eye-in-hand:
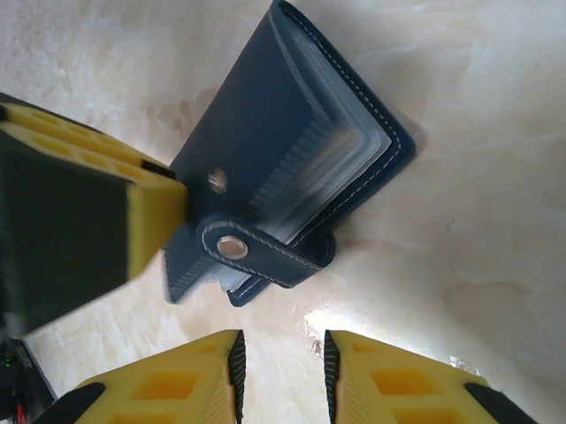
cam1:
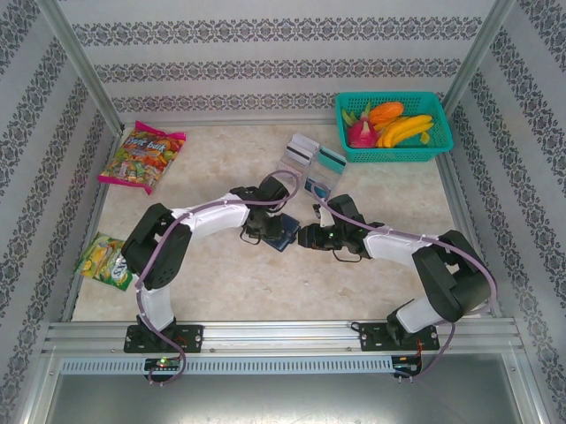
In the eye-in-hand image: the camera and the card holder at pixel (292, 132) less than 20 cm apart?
yes
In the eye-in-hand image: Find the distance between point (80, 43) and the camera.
Around 28.7 cm.
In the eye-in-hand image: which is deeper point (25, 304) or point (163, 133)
Point (163, 133) is further.
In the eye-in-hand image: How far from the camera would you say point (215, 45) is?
It's 17.4 cm away.
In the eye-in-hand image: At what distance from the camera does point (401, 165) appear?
I'd say 10.9 cm.
